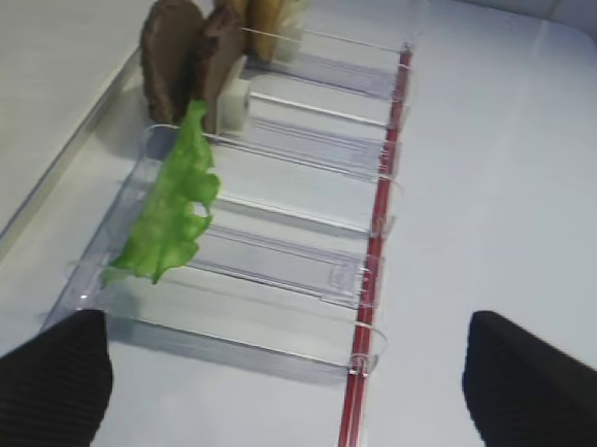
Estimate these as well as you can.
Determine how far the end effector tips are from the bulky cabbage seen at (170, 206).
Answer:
16.5 cm
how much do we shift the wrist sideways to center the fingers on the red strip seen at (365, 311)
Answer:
right: 4.8 cm
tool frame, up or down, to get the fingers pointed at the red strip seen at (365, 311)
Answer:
down
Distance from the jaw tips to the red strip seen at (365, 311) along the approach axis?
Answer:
18.0 cm
